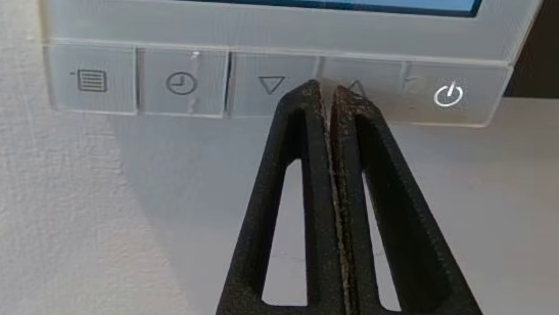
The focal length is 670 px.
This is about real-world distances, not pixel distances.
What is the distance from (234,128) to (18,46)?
0.048 meters

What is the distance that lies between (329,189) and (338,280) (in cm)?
1.7

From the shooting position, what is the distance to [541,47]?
0.426ft

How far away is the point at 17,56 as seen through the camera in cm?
13.1

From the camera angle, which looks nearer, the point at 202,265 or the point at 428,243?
the point at 428,243

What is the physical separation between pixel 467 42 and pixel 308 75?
0.093ft

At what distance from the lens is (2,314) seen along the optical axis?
0.594 feet

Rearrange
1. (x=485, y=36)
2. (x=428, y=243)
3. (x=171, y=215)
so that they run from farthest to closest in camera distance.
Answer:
(x=171, y=215) → (x=485, y=36) → (x=428, y=243)

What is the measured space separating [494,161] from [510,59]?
1.82 inches

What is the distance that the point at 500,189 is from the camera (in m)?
0.168

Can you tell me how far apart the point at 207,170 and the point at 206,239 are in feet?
0.078

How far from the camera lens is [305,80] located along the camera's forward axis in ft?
0.389

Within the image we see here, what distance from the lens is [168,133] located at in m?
0.147

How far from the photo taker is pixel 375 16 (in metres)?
0.110

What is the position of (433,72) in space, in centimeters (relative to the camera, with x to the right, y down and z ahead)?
(2.8, -1.5, 11.9)

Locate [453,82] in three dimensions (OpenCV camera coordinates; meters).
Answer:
(0.032, -0.014, 0.122)

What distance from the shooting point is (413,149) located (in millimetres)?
154

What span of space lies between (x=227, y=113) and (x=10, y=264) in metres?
0.083

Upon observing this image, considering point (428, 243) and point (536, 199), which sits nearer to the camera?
point (428, 243)

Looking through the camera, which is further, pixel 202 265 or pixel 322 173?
pixel 202 265

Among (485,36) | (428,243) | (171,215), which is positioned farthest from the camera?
(171,215)

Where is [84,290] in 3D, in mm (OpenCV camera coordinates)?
(-52, 36, 178)

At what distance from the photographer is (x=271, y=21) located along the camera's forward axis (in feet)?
0.358
